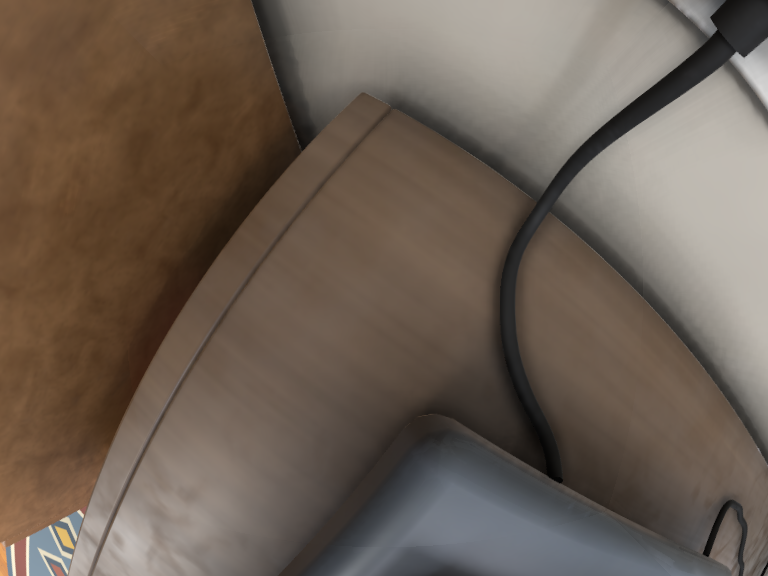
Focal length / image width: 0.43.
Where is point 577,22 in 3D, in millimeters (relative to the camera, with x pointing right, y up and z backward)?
(59, 81, -65)

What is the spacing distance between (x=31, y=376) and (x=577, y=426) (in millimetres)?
276

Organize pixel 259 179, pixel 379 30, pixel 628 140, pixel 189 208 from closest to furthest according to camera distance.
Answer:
pixel 628 140, pixel 379 30, pixel 189 208, pixel 259 179

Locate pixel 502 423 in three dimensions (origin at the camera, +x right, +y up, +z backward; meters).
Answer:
(0.046, -0.053, -0.116)

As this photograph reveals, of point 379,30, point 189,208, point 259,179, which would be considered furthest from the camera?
point 259,179

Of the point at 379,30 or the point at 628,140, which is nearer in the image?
the point at 628,140

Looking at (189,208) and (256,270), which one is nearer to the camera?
(256,270)

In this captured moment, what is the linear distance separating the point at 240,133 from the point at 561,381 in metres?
0.215

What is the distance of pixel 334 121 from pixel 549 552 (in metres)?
0.180

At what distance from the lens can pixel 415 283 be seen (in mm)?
123

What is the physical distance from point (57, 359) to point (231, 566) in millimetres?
146

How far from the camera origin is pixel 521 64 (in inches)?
3.70

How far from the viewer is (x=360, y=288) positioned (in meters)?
0.121

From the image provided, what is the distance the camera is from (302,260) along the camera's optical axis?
0.401 feet

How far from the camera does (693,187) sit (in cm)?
8.0

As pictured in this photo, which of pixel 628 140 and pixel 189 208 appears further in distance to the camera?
pixel 189 208

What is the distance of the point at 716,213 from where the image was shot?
78 mm

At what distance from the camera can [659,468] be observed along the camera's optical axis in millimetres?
114

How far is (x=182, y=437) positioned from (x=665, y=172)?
218 mm

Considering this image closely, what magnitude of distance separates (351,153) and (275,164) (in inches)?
5.05

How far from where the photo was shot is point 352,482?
0.363 ft

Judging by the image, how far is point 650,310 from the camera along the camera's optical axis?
126mm

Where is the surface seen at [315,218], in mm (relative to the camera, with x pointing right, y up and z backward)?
(-27, 27, -125)
